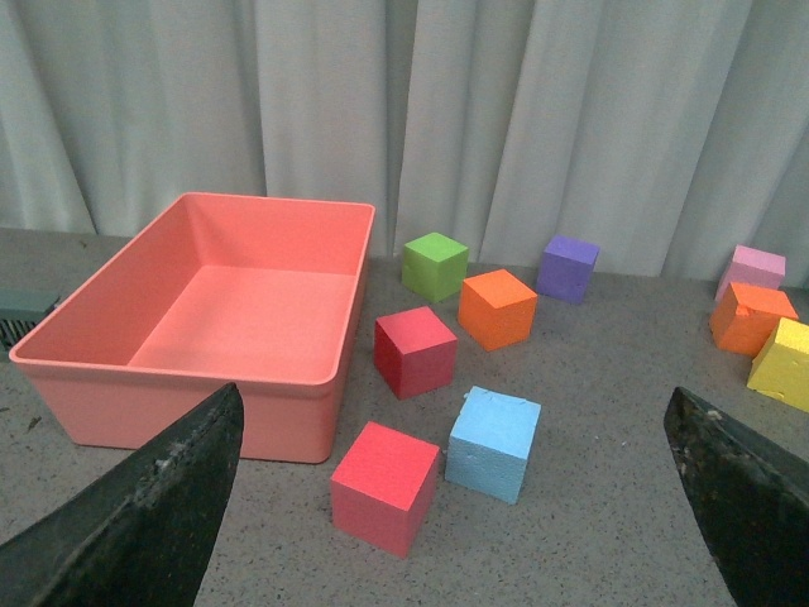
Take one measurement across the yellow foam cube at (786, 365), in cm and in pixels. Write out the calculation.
True size: about 8.2 cm
Edges: (776, 398), (801, 324)
Size in pixels = sqrt((801 - 776)^2 + (398 - 324)^2) = 78 px
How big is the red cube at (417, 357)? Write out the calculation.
True size: about 8.3 cm
Edges: (403, 311), (428, 391)
Size in pixels = sqrt((428 - 403)^2 + (391 - 311)^2) = 84 px
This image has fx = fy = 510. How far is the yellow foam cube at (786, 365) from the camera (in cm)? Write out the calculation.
Depth = focal length * true size / size in pixels = 510 * 8.2 / 78 = 53.6 cm
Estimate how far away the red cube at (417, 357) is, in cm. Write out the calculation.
Depth = focal length * true size / size in pixels = 510 * 8.3 / 84 = 50.4 cm
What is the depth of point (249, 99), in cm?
65.7
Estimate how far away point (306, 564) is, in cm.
35.1
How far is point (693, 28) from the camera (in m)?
0.56
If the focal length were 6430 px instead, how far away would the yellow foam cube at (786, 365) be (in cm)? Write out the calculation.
Depth = focal length * true size / size in pixels = 6430 * 8.2 / 78 = 676.0 cm
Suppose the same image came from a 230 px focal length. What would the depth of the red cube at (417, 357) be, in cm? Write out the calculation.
Depth = focal length * true size / size in pixels = 230 * 8.3 / 84 = 22.7 cm
